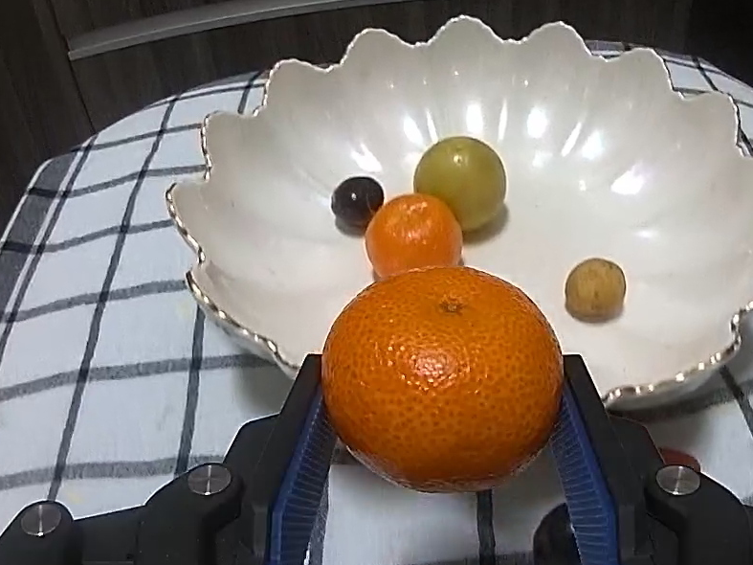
Starting at the middle of the photo, does the path to the checked cloth seen at (90, 382) head away from or towards the left border?
A. away from
B. towards

B.

If the robot kept only the left half of the image, would the part of the checked cloth seen at (90, 382) still be visible?
A. no
B. yes

B.

